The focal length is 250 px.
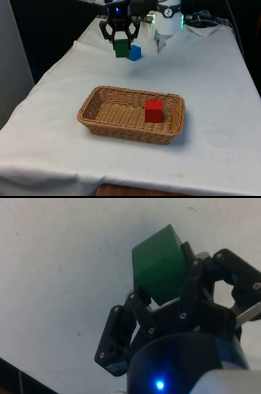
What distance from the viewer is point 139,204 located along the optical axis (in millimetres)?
342

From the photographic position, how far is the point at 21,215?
13.91 inches

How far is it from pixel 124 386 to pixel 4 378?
1.080 ft

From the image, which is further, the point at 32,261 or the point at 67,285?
the point at 67,285

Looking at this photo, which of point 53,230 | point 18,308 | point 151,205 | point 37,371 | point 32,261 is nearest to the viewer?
point 151,205

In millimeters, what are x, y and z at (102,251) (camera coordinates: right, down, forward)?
(-45, -78, 395)

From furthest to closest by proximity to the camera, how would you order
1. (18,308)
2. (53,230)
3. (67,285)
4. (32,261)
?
(18,308)
(67,285)
(32,261)
(53,230)

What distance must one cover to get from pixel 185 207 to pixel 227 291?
0.188 metres

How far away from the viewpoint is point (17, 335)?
54.7 centimetres

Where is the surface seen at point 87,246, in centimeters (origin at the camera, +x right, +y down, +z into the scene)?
(-6.9, -8.4, 38.9)

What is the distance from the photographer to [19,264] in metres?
0.412

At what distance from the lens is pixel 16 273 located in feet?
1.398

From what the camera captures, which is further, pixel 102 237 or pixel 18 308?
pixel 18 308

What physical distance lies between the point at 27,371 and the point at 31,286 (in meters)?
0.307

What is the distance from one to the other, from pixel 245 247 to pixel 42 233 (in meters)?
0.310

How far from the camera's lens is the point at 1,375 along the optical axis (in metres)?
0.662

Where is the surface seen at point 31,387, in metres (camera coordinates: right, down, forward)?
(-0.283, 0.245, 0.707)

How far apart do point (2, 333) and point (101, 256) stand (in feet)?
1.006

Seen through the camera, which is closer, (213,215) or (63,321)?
(213,215)

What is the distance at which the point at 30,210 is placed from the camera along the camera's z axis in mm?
348

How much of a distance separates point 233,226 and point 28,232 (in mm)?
302

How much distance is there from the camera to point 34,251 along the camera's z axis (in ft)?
1.295

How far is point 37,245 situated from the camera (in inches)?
15.23
